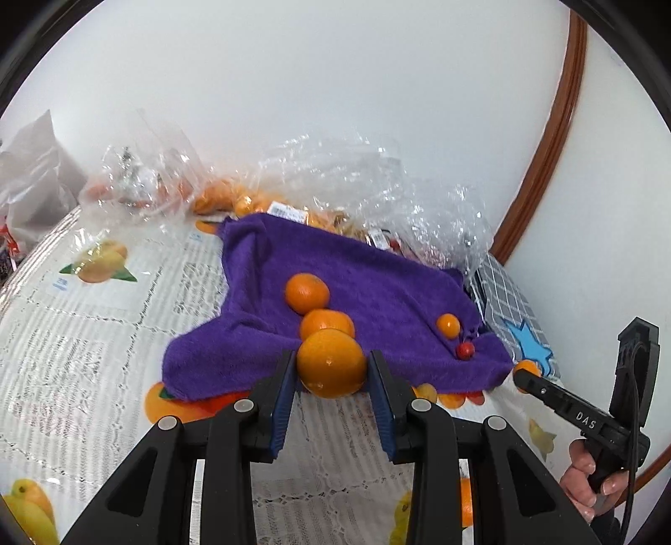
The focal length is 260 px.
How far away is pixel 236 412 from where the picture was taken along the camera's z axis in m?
0.07

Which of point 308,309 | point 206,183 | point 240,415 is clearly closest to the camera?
point 240,415

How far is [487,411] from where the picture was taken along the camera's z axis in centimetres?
23.1

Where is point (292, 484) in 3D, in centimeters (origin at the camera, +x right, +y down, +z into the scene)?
(-2.3, 11.3, 11.8)

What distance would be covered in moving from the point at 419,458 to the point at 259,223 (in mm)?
265

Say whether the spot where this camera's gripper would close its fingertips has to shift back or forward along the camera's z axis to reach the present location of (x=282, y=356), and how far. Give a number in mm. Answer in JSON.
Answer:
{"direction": "back", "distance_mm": 20}

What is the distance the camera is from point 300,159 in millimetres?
384

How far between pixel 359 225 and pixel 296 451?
0.35 meters

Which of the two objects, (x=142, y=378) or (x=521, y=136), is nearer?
(x=142, y=378)

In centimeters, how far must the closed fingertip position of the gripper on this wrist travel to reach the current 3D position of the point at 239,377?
6.5

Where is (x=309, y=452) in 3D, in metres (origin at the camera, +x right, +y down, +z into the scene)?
(-0.014, 0.103, 0.140)

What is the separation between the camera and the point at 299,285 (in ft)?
0.75

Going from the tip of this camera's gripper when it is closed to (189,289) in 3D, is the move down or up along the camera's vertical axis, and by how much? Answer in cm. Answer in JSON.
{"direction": "up", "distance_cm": 3.5}

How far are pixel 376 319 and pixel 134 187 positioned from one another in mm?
325

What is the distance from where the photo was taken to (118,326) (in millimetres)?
143

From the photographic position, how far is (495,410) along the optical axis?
237mm

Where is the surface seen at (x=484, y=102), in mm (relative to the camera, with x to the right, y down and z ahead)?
(368, -453, 411)

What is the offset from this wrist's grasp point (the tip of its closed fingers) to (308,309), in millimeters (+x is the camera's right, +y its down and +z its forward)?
(-20, -18, 98)

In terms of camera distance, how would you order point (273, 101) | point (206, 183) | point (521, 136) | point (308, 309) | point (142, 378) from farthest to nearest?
point (521, 136) > point (273, 101) > point (206, 183) > point (308, 309) > point (142, 378)

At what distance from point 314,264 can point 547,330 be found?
2.145ft

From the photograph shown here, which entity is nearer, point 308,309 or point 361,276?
point 308,309

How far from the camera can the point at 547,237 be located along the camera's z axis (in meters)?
0.54

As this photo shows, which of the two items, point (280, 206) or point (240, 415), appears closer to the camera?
point (240, 415)

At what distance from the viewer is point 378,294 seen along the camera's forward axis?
0.33m

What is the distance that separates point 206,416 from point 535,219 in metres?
0.88

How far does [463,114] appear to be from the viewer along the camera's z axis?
428 millimetres

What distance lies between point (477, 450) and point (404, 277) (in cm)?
34.4
